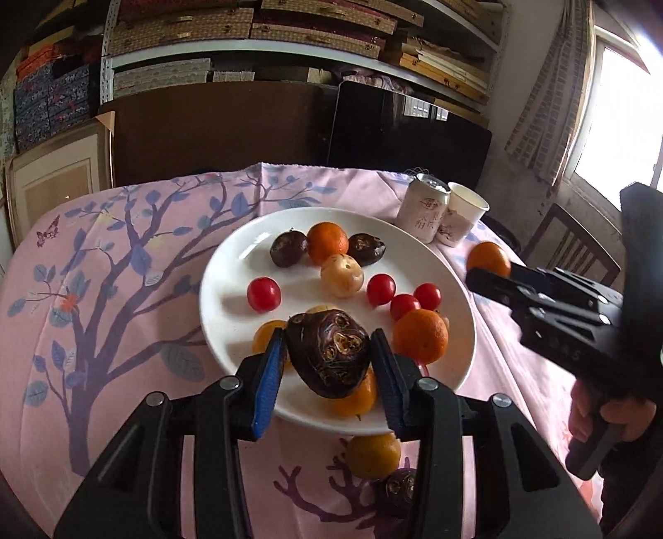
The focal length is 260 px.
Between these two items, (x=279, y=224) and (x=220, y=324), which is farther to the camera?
(x=279, y=224)

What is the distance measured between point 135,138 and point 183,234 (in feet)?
2.568

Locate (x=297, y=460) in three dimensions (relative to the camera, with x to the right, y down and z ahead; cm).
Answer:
(-2.1, 12.8, 14.1)

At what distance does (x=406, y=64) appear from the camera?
77.7cm

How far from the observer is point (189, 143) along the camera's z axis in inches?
29.89

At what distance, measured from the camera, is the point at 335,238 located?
0.257 metres

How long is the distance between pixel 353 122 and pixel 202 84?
599 mm

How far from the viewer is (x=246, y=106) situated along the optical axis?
762mm

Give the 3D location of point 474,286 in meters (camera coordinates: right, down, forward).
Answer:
(0.104, 0.009, 0.159)

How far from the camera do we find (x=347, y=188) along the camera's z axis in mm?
433

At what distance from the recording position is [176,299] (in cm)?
21.4

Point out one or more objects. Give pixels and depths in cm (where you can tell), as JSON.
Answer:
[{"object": "wooden chair", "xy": [574, 245]}, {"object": "dark purple water chestnut", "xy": [327, 357]}, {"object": "white plate", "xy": [232, 265], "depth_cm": 22.8}]

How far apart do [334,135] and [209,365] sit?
37.02 inches

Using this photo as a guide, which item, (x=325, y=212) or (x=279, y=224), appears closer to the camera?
(x=279, y=224)

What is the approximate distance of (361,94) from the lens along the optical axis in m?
0.797

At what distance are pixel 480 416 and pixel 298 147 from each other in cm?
105.2

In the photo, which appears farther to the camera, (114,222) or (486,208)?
(486,208)

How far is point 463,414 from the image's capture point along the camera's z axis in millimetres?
62
